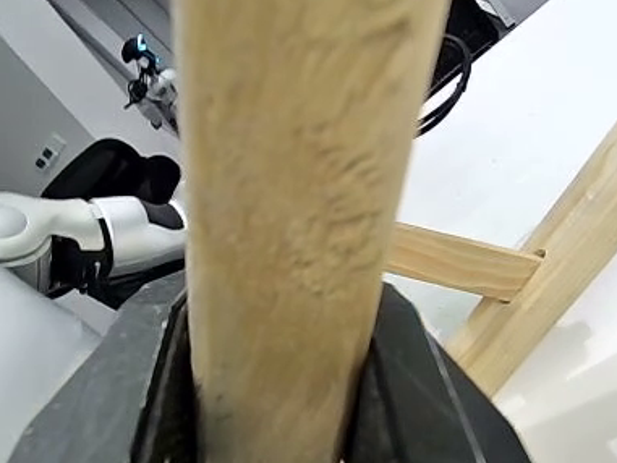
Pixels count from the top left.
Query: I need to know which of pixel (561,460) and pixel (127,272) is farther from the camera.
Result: pixel (127,272)
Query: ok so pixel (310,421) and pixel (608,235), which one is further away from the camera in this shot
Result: Pixel (608,235) is the more distant one.
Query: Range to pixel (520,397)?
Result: Roughly 0.287 metres.
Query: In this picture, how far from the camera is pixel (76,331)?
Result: The depth is 0.282 metres.
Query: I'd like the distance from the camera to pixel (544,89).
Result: Roughly 0.473 metres from the viewpoint.
